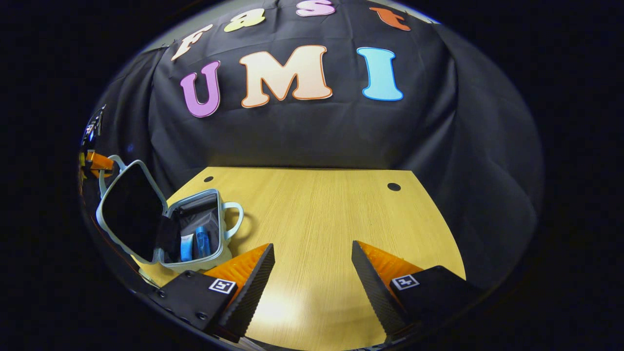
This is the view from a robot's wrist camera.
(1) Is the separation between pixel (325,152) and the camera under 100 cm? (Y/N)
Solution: Y.
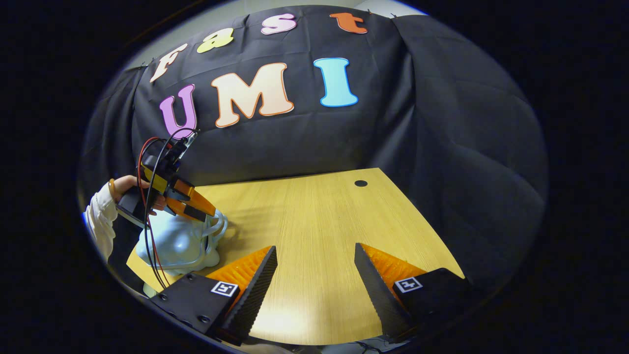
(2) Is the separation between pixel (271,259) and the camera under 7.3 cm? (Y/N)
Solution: N.
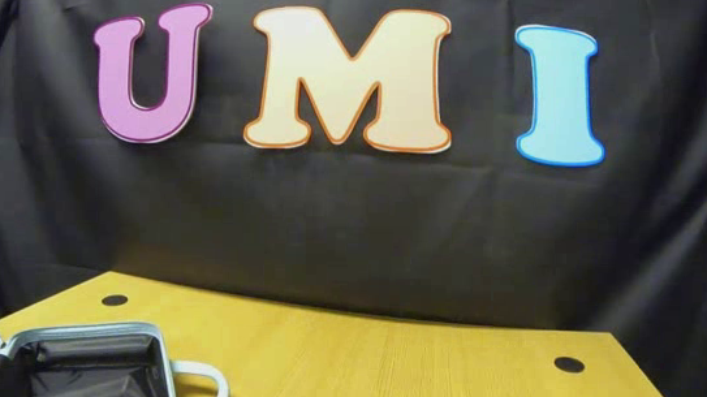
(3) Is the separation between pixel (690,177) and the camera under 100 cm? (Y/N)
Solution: Y.
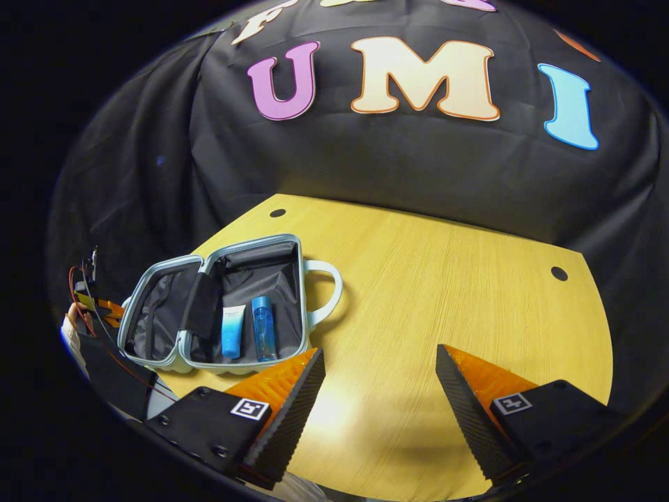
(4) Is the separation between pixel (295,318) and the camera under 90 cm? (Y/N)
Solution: Y.
